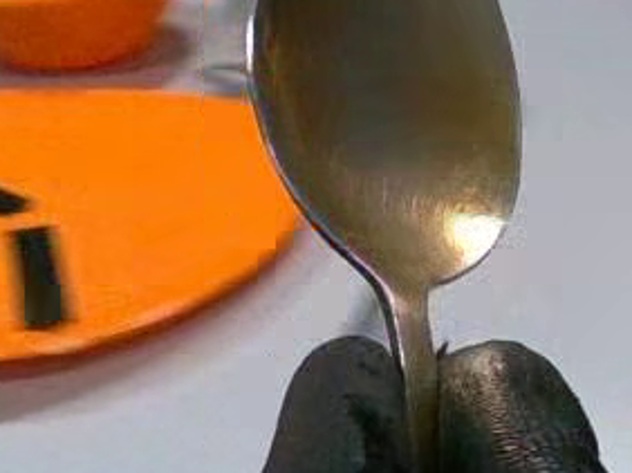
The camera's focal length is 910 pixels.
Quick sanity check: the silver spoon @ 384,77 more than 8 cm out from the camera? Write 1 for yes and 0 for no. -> 1
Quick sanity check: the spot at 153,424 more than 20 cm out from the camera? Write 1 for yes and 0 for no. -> 1
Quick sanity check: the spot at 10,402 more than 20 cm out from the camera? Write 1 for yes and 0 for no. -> 1
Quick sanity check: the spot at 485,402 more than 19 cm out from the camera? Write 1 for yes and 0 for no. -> 0
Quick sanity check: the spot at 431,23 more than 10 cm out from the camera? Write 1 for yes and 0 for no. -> 1
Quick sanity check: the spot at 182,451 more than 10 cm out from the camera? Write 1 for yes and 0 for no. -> 1
